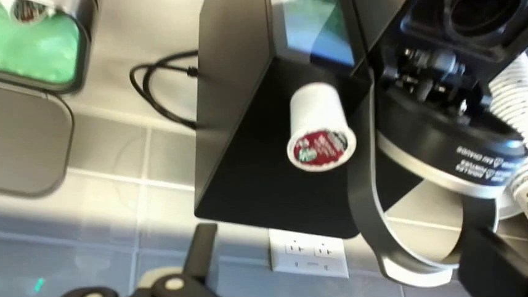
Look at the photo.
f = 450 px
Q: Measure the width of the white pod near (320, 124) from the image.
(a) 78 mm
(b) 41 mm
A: b
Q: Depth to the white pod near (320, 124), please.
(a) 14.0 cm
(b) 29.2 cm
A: b
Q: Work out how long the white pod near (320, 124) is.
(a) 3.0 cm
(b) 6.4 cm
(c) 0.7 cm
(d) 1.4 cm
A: b
